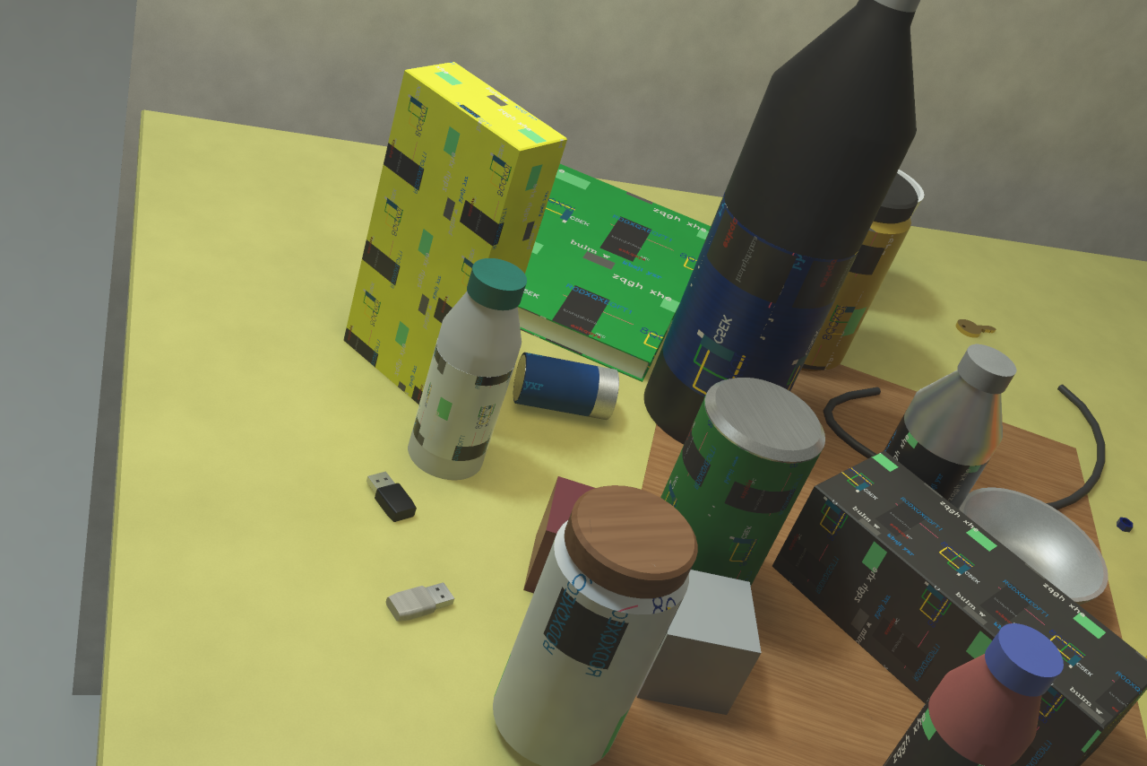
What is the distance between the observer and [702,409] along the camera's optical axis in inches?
26.13

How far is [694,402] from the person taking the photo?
2.665 ft

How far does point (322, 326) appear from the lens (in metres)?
0.822

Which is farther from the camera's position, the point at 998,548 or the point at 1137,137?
the point at 1137,137

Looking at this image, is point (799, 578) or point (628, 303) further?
point (628, 303)

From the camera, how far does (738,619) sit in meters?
0.644

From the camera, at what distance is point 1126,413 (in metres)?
1.039

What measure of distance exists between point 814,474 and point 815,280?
152 millimetres

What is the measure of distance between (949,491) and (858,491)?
6.9 centimetres

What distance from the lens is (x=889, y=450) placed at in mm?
780

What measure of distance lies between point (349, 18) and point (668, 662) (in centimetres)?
66.7

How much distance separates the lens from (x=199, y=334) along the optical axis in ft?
2.558

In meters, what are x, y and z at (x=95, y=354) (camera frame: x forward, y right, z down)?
(2.008, -0.747, -0.044)

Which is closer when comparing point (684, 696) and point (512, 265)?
point (684, 696)

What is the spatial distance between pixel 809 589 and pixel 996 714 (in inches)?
7.45

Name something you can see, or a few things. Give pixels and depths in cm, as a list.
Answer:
- can (743,472): 64.6 cm
- battery (565,386): 80.0 cm

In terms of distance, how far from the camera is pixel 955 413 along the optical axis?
74.0 cm

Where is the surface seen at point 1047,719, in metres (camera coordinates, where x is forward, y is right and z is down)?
(0.652, 0.241, 0.171)
